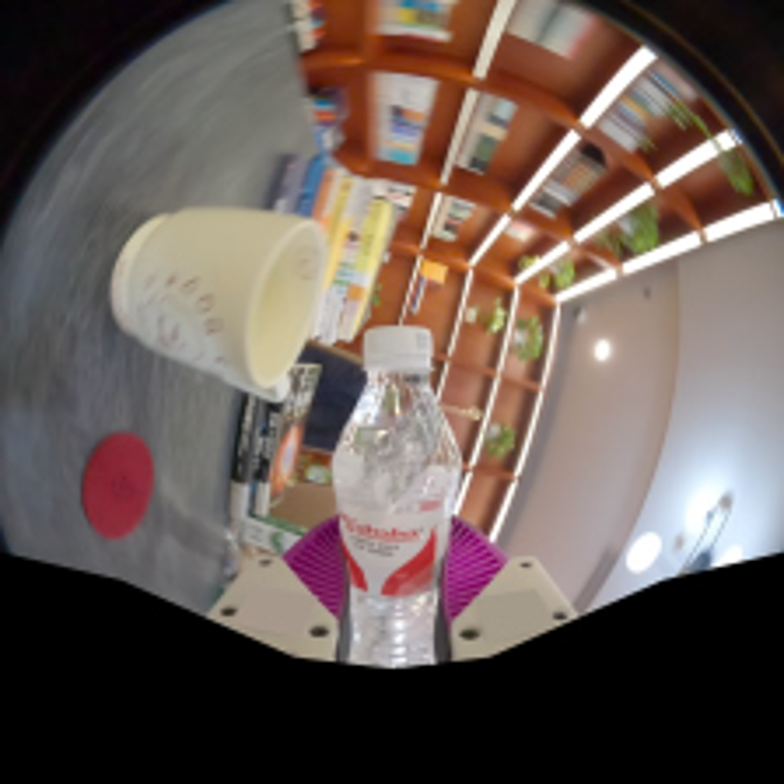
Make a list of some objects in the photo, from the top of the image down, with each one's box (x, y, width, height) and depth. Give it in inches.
1. book: [298, 154, 28, 63], 9.8 in
2. book: [273, 158, 35, 56], 9.4 in
3. book: [340, 200, 52, 140], 13.5 in
4. green potted plant: [553, 259, 21, 31], 75.1 in
5. green potted plant: [486, 298, 22, 34], 93.4 in
6. green potted plant: [514, 315, 28, 45], 92.4 in
7. green potted plant: [486, 424, 28, 34], 94.1 in

